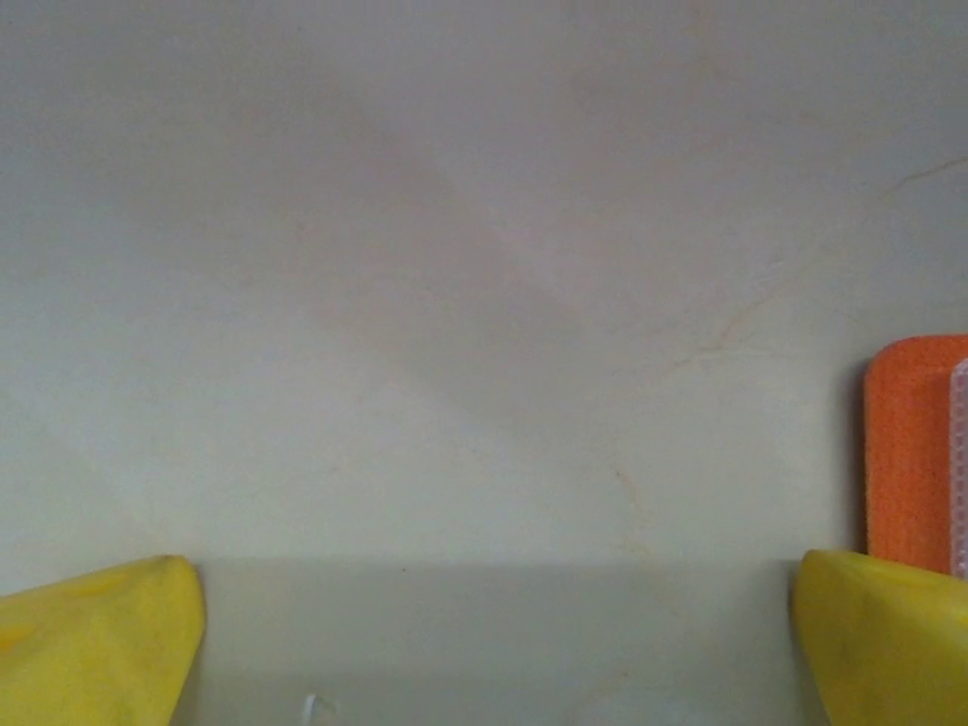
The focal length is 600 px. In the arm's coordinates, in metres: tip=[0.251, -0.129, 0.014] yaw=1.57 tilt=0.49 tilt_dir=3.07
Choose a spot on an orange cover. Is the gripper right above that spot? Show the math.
Orange cover: at (909, 377)
Spot straight below the gripper: (494, 581)
Gap right in the image ≈ 0.063 m
Gap up in the image ≈ 0.032 m
Image right, in the arm's axes = (cos(yaw), sin(yaw)) = (cos(1.57), sin(1.57)) = (0.001, 1.000)
Image up, in the arm's axes = (-sin(yaw), cos(yaw)) = (-1.000, 0.001)
Move = gap right × image right + gap up × image up = 0.063 × (0.001, 1.000) + 0.032 × (-1.000, 0.001) = (-0.032, 0.063) m
Goal = tip + move = (0.251, -0.129) + (-0.032, 0.063) = (0.219, -0.066) m
Length of the move = √((-0.032)² + 0.063²) = 0.071 m
Lined up (within 0.02 m)? 0.071 ≥ 0.02, so no
